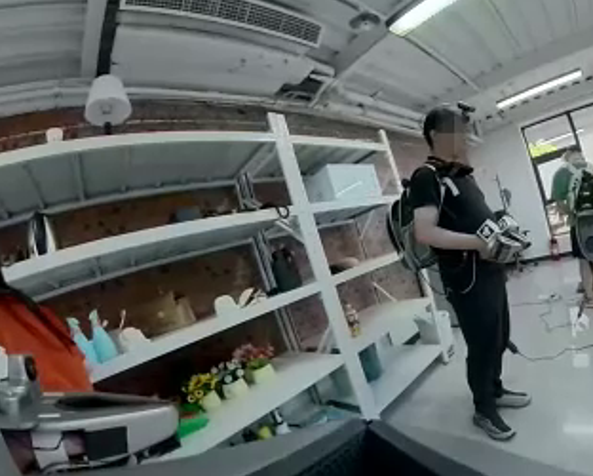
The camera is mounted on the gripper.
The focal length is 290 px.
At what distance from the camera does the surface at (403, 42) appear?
approx. 2.43 meters
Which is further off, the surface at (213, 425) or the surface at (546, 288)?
the surface at (546, 288)
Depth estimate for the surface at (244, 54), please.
approx. 1.83 meters
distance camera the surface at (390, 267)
approx. 2.87 meters
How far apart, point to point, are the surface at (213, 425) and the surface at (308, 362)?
approx. 0.62 meters
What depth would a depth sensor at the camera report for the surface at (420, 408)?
approx. 1.51 meters
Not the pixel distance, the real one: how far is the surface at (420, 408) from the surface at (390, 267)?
approx. 1.59 meters
